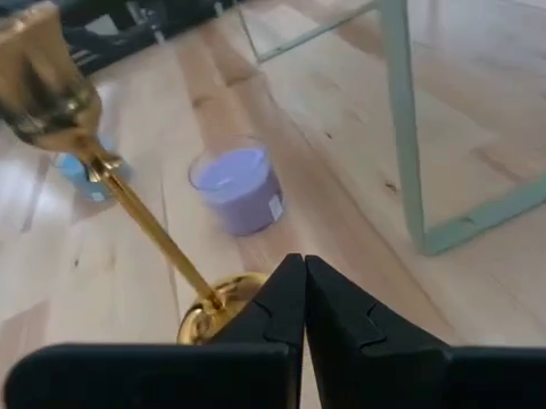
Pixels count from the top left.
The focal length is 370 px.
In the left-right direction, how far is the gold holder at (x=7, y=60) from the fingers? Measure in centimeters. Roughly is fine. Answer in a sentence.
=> The sideways correction needed to align the end effector with the gold holder at (x=7, y=60) is 7cm left.
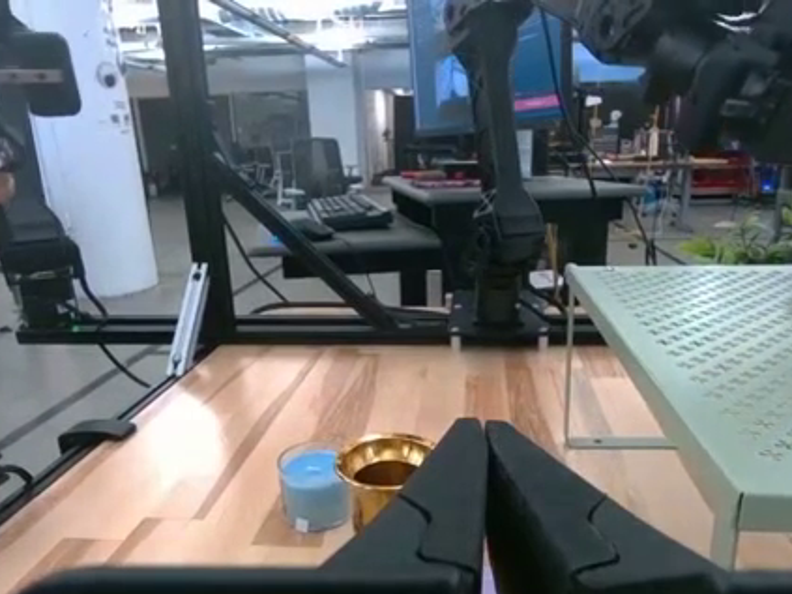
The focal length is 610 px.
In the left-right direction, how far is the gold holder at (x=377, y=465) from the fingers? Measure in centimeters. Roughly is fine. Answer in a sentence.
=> The sideways correction needed to align the end effector with the gold holder at (x=377, y=465) is 3cm left.
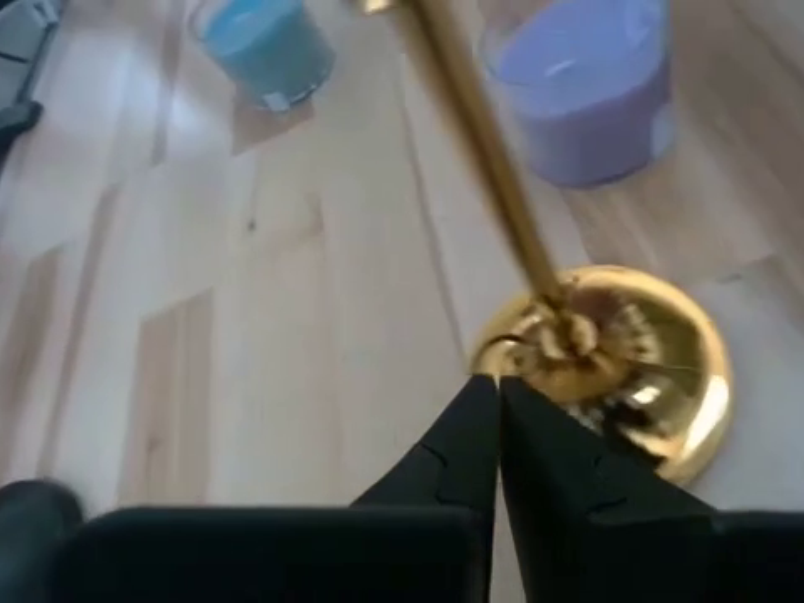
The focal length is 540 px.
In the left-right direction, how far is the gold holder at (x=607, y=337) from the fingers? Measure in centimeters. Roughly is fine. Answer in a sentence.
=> The sideways correction needed to align the end effector with the gold holder at (x=607, y=337) is 3cm right.
